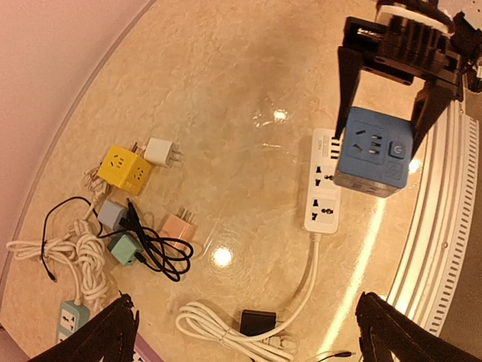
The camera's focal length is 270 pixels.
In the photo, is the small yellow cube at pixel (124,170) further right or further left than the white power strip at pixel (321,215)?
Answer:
left
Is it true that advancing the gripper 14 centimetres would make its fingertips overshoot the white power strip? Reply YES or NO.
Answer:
NO
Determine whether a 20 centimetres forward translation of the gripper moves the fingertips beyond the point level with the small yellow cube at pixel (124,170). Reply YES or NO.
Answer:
NO
